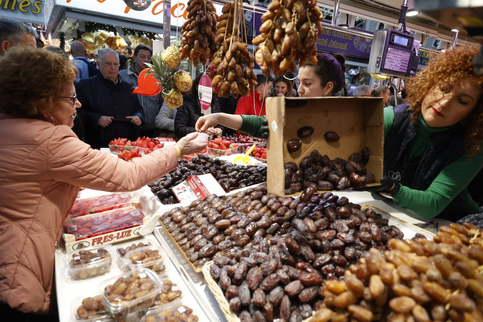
In this image, the depth of the plastic tub of dates at pixel [130, 292] is roughly 963mm.
Looking through the camera, the plastic container of strawberries at pixel [104, 222] is about 1311mm away.
Of point [445, 260] and point [11, 185], the camera is farther from point [11, 185].
